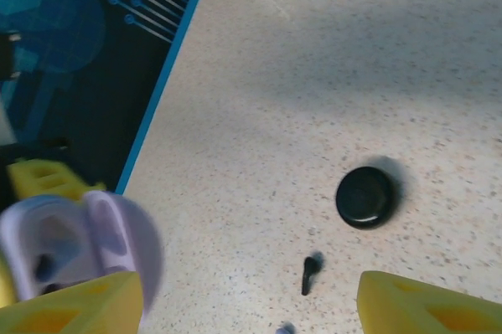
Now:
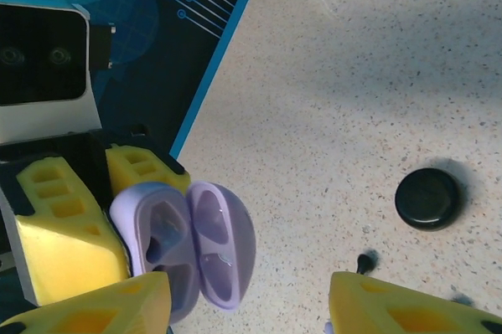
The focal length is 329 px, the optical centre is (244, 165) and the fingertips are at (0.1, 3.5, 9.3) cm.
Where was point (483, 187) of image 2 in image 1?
[415, 183]
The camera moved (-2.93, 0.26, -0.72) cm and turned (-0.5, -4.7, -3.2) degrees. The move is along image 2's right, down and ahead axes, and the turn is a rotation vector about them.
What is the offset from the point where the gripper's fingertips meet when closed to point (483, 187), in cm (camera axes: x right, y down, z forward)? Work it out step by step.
Same point in image 1: (415, 183)
Lens distortion: small
Corrected for the turn = (415, 183) rotated by (0.5, 4.7, 3.2) degrees = (449, 192)
Disparity in x = 449 - 483 = -34 px
Pixels from centre = 449 - 244 = 205 px
Depth = (focal length × move right - pixels from centre × move ahead) / disparity = (329 × (-2.93) - 205 × (-0.72)) / (-34) = (-963.97 - (-147.6)) / (-34) = -816.37 / (-34) = 24.0 cm
Right of the camera ≈ 17.7 cm
Down from the camera ≈ 1.6 cm
From the fingertips = (right, down, depth) - fingertips = (17.7, 1.6, 24.0) - (0.1, 3.5, 9.3) = (17.6, -1.9, 14.7) cm
Between the fingers? no
